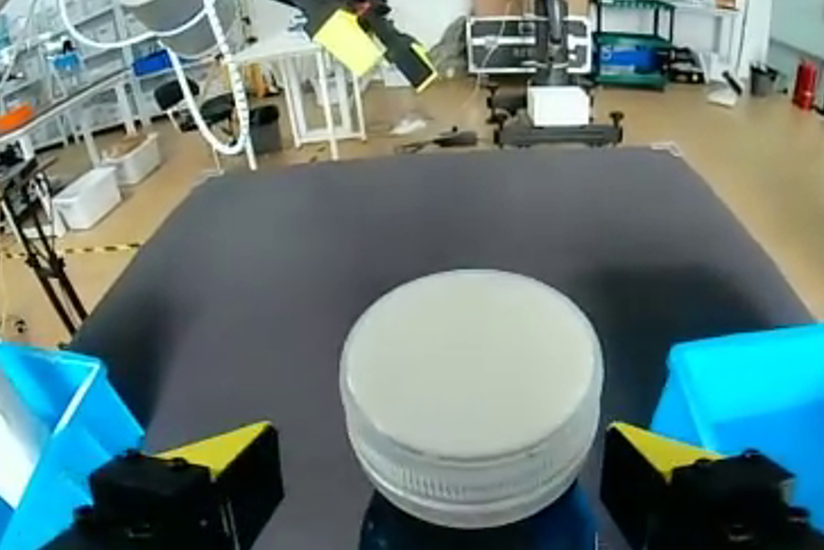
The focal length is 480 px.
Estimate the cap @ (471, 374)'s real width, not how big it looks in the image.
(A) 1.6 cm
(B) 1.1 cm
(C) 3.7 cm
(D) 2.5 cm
(C)
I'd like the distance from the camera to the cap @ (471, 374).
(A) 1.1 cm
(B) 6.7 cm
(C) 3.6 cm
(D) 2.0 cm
(B)
